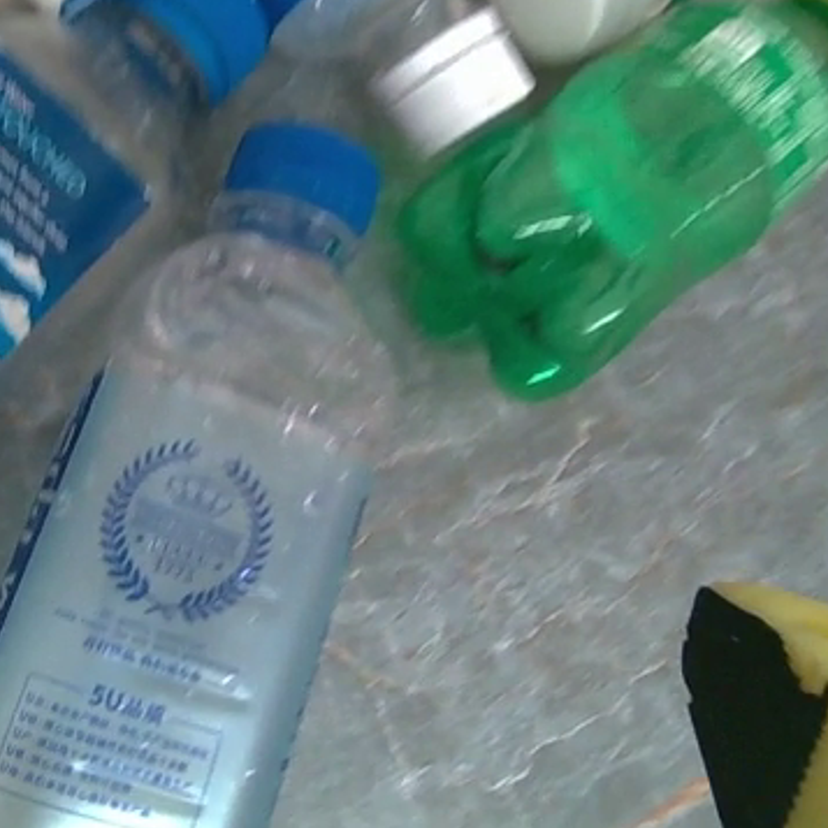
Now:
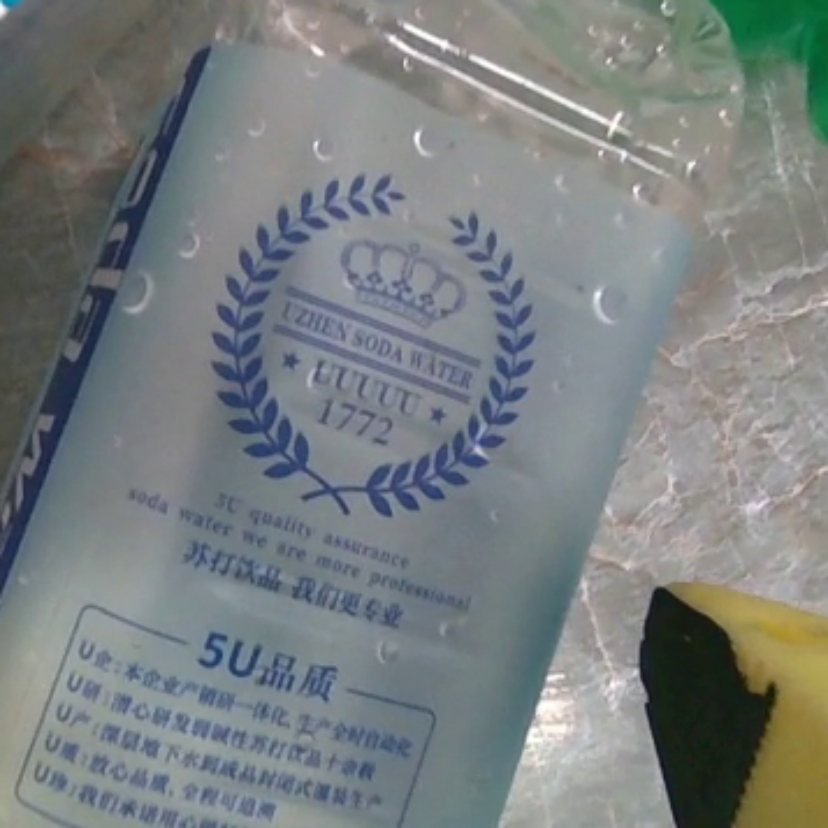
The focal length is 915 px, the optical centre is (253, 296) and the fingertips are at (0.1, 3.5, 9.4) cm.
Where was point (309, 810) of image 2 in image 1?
[150, 789]
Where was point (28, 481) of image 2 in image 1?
out of view
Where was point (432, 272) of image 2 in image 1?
[216, 489]
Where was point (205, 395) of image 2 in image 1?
[95, 558]
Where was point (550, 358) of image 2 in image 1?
[283, 534]
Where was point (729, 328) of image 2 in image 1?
[475, 517]
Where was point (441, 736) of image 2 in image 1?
[226, 747]
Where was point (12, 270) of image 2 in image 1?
out of view
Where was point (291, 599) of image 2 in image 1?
[139, 667]
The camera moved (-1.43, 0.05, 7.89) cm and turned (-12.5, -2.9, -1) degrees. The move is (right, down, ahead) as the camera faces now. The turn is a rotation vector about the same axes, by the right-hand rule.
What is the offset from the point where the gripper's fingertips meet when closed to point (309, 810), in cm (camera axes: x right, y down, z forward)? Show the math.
In image 1: (150, 789)
Lens distortion: small
With the camera's turn undone = (150, 789) rotated by (12.5, 2.9, 1) degrees = (197, 552)
Shift in y = 552 - 810 = -258 px
Pixels from centre = 552 - 296 = 256 px
Depth = (focal length × move down - pixels from centre × move ahead) / shift = (915 × 0.05 - 256 × 7.89) / (-258) = (45.75 - 2019.84) / (-258) = -1974.09 / (-258) = 7.7 cm
Right of the camera = (x - centre x) × depth / focal length = (309 - 253) × 7.7 / 915 = 0.5 cm
Down from the camera = (y - centre y) × depth / focal length = (810 - 296) × 7.7 / 915 = 4.3 cm
From the fingertips = (right, down, depth) - fingertips = (0.5, 4.3, 7.7) - (0.1, 3.5, 9.4) = (0.4, 0.8, -1.7) cm
Between the fingers? yes
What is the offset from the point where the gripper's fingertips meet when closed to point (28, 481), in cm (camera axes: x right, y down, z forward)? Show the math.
In image 1: out of view, so can't triangulate
Estimated depth ≈ 8.2 cm
Right of the camera = (x - centre x) × depth / focal length = (28 - 253) × 8.2 / 915 = -2.0 cm
Down from the camera = (y - centre y) × depth / focal length = (481 - 296) × 8.2 / 915 = 1.7 cm
From the fingertips = (right, down, depth) - fingertips = (-2.0, 1.7, 8.2) - (0.1, 3.5, 9.4) = (-2.1, -1.8, -1.2) cm
Between the fingers? no
